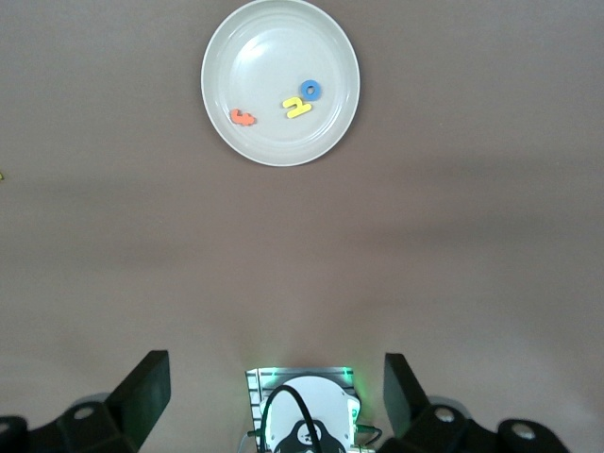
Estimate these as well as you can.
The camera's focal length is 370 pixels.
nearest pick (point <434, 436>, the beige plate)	point <434, 436>
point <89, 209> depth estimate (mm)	550
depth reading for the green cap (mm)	No green cap in view
